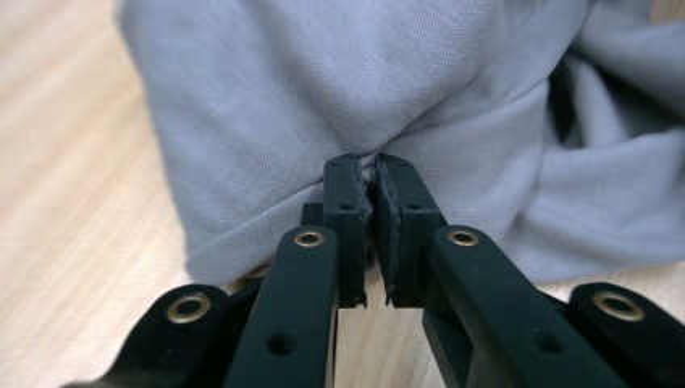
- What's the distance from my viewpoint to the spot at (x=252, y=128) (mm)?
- Its depth is about 132 mm.
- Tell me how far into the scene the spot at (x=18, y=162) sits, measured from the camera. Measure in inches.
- It's roughly 6.6 in from the lens.
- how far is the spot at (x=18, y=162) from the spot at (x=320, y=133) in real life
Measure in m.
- Roughly 0.156 m in a straight line.
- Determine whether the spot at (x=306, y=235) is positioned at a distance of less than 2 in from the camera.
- No.
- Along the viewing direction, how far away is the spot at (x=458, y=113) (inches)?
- The camera is 5.3 in from the spot at (x=458, y=113).
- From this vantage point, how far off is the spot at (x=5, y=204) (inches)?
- Looks like 6.2 in.
